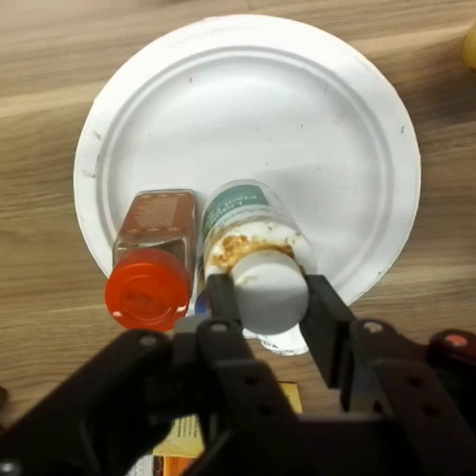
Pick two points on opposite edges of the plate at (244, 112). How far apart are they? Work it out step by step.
True size: about 20.8 cm
Opposite edges: (80, 134), (420, 171)
Size in pixels = sqrt((420 - 80)^2 + (171 - 134)^2) = 342 px
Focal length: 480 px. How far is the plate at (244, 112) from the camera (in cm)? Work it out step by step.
Depth = focal length * true size / size in pixels = 480 * 20.8 / 342 = 29.2 cm
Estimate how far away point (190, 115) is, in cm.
30.7
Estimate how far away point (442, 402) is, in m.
0.09
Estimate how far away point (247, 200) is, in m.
0.20
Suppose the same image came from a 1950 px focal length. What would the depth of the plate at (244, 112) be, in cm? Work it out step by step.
Depth = focal length * true size / size in pixels = 1950 * 20.8 / 342 = 118.6 cm
